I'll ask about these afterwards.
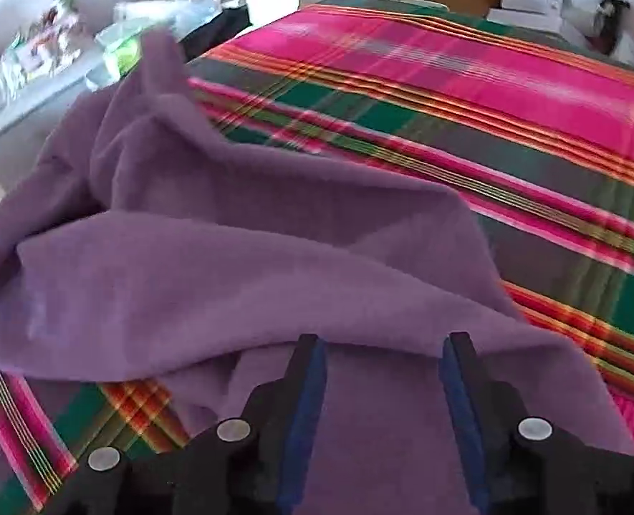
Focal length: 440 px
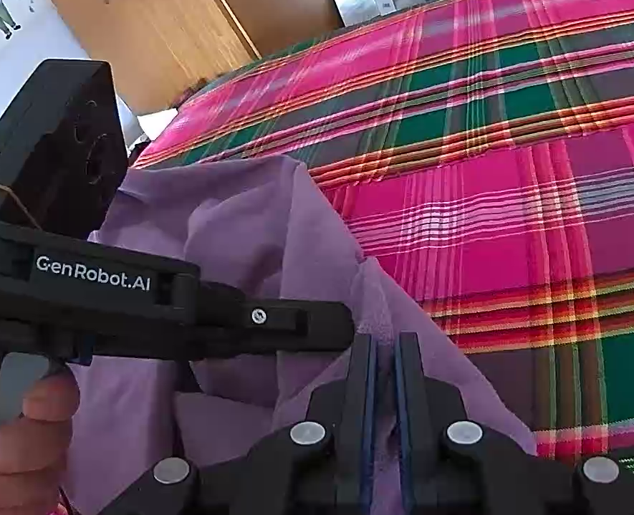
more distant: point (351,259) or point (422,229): Point (422,229)
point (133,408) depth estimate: 0.264 meters
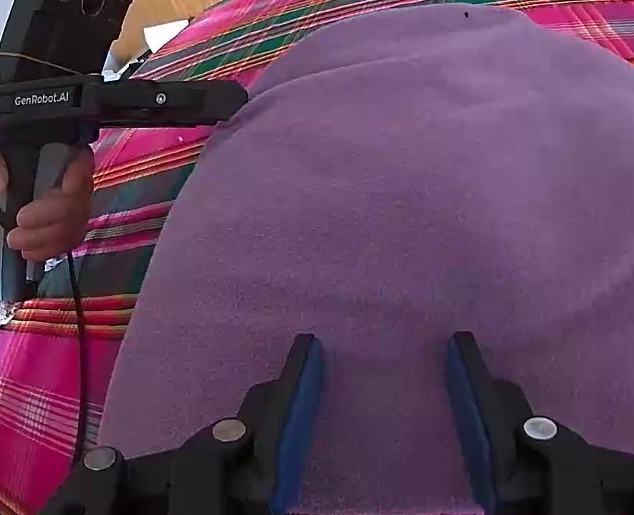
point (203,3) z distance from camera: 1.199 meters
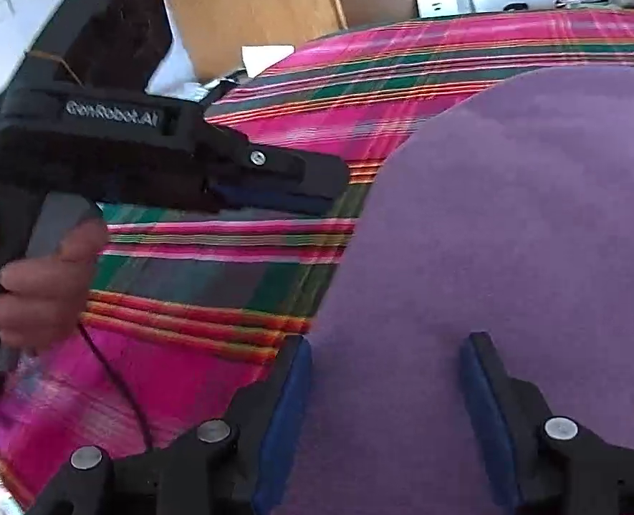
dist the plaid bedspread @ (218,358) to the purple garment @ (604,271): 0.179 meters
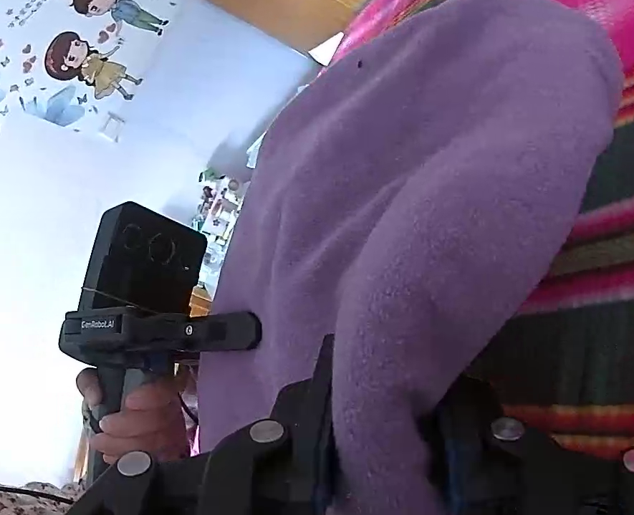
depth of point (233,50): 1.718 meters
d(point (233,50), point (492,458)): 1.928 meters
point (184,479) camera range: 0.078 meters
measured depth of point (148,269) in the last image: 0.284 meters
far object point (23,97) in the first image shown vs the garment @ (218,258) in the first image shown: Point (23,97) in the first image shown
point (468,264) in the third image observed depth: 0.126 meters
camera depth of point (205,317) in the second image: 0.141 meters
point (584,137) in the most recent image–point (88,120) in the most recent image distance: 1.833 meters
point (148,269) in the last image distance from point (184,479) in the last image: 0.227 meters
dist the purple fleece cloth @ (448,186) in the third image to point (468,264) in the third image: 0.029 meters
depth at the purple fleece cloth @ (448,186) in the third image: 0.139 meters
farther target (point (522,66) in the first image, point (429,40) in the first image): Point (429,40) in the first image
